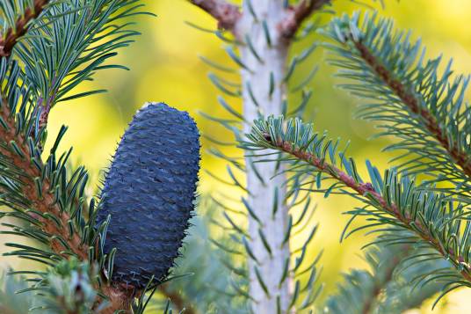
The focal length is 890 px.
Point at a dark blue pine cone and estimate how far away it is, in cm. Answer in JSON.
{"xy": [151, 193], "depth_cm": 32.3}
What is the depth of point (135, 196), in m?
0.323
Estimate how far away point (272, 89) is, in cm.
45.0
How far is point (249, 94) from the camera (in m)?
0.452
